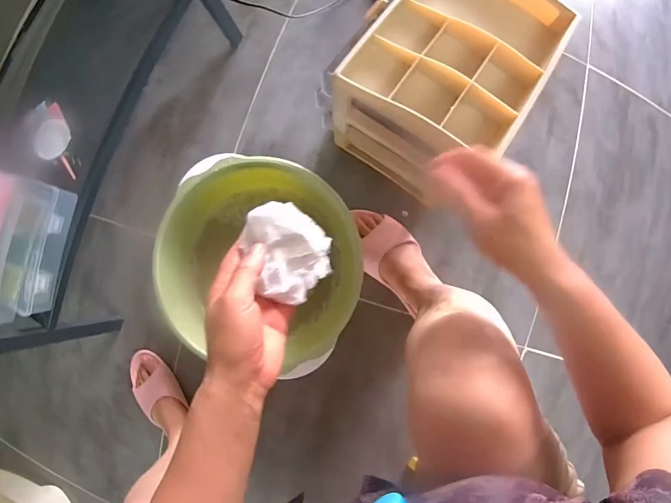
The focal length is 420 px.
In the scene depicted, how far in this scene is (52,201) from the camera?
1.480ft

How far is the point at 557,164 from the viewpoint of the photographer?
0.699 m

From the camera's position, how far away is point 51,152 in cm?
47.0

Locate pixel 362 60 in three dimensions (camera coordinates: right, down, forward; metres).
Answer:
(0.029, -0.216, 0.442)

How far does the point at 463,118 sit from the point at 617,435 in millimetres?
360

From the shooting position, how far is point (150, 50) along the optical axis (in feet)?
1.625

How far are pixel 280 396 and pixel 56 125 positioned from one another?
0.571 m

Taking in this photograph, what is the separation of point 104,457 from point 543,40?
104.6cm

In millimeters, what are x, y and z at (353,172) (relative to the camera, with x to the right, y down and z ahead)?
(30, -137, 723)

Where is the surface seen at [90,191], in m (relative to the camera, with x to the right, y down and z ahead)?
(-0.340, -0.088, 0.513)

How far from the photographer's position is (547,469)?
0.300 metres

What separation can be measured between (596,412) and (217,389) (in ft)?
0.960

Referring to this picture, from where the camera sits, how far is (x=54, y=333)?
52.7 centimetres

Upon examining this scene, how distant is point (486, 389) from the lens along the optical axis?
0.279 m

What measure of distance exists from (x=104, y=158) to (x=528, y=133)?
2.301ft

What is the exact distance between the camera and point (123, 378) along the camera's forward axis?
0.706 m

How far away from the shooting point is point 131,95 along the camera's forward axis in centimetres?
50.6
